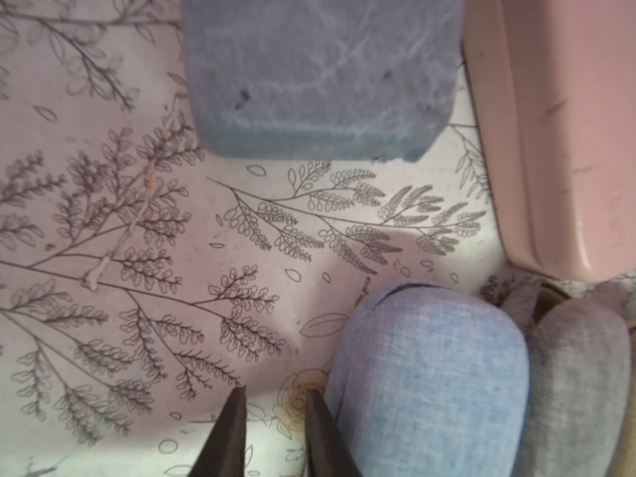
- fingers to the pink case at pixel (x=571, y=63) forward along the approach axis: 0.027 metres.
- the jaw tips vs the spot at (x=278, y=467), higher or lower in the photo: Higher.
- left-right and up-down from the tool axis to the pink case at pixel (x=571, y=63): 0.082 metres to the right / 0.097 metres up.
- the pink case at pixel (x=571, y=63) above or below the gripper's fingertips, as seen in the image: Above.
